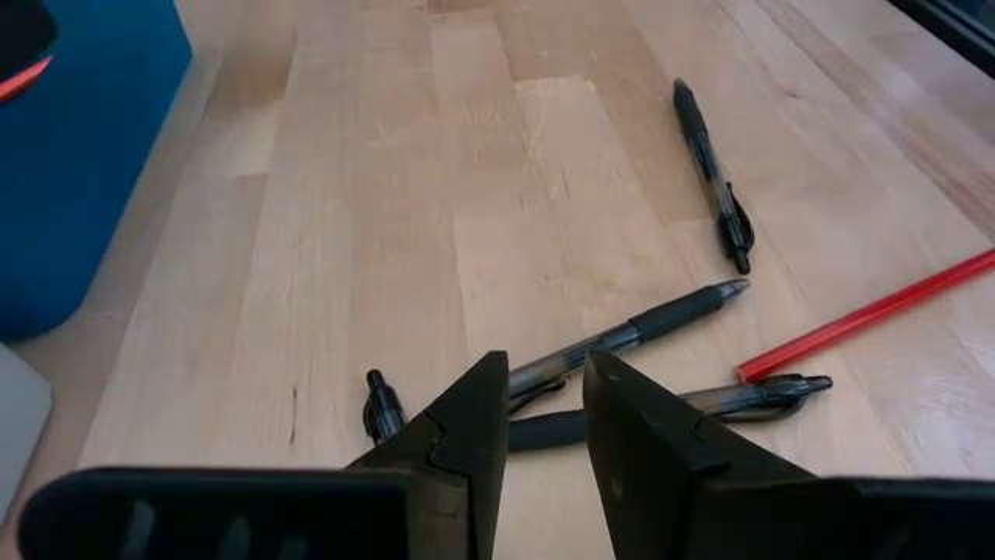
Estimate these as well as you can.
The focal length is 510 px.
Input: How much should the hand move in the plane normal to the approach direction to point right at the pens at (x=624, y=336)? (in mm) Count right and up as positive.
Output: 36, -28
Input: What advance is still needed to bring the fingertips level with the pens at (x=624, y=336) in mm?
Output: 75
